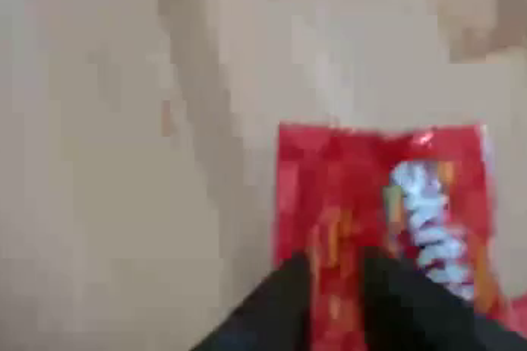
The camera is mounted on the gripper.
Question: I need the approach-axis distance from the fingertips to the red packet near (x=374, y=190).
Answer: 1.4 inches.

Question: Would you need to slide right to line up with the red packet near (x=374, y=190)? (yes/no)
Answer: Yes.

